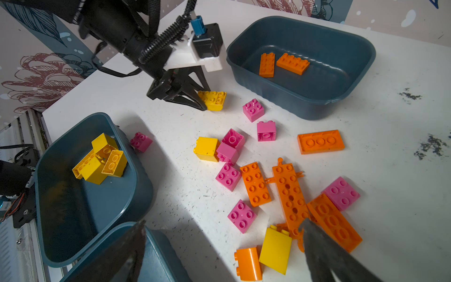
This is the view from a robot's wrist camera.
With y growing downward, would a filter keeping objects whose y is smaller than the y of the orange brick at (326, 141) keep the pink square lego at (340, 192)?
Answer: No.
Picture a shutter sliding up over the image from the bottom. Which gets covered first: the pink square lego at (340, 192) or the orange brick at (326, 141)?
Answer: The pink square lego.
